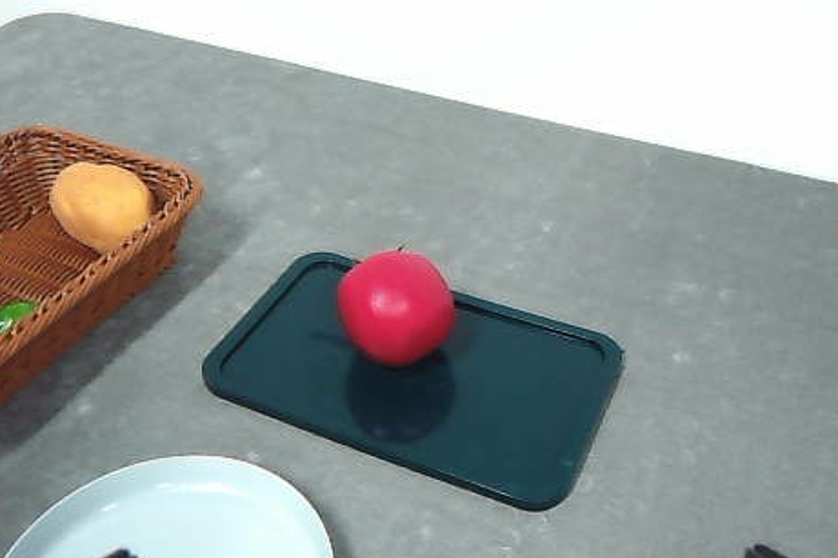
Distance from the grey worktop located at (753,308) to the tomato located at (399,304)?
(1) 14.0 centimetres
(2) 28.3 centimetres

2

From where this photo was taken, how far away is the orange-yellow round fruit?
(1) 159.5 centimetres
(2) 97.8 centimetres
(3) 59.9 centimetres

3

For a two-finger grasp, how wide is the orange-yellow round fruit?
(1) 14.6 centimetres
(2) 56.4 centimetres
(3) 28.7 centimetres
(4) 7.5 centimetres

4

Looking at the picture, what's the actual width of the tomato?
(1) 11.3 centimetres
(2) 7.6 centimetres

2

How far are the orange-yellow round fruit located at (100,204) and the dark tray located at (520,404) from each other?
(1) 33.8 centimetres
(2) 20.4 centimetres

1

